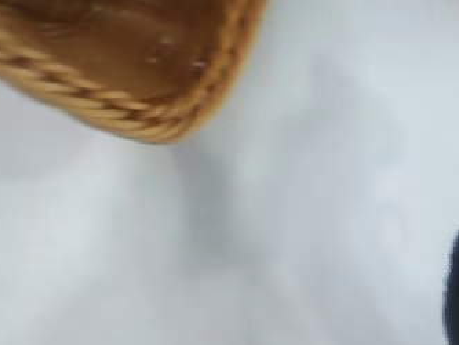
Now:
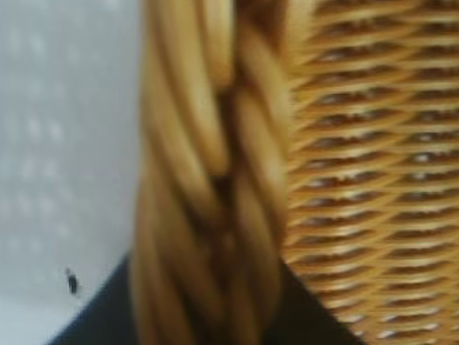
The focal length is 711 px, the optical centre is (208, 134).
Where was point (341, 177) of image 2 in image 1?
out of view
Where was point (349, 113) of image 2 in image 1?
out of view
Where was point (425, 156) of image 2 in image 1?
out of view
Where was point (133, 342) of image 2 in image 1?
on the gripper
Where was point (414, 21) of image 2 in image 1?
out of view
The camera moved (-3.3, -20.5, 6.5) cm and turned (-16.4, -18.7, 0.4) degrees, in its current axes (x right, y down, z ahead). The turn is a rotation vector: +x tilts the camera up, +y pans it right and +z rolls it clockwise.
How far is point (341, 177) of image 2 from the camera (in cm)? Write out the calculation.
Match in image 1: out of view, so can't triangulate
Depth ≈ 16.1 cm
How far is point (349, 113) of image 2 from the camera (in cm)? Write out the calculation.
Match in image 1: out of view, so can't triangulate
Depth ≈ 15.6 cm
